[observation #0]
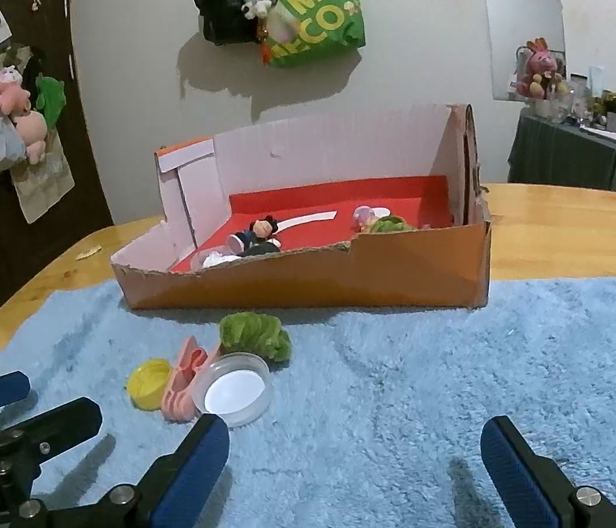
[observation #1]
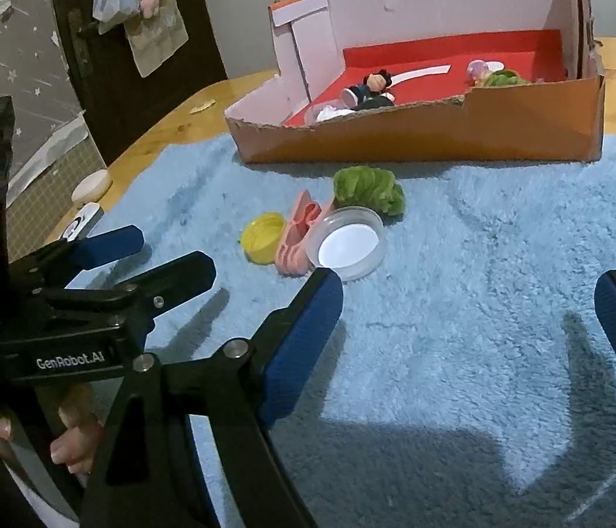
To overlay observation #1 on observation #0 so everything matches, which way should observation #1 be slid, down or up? Down.
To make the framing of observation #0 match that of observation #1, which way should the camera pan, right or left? Left.
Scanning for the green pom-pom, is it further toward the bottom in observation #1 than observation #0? No.
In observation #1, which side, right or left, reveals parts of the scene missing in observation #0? Left.
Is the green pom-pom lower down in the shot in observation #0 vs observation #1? Yes.
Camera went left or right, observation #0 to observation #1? Left.
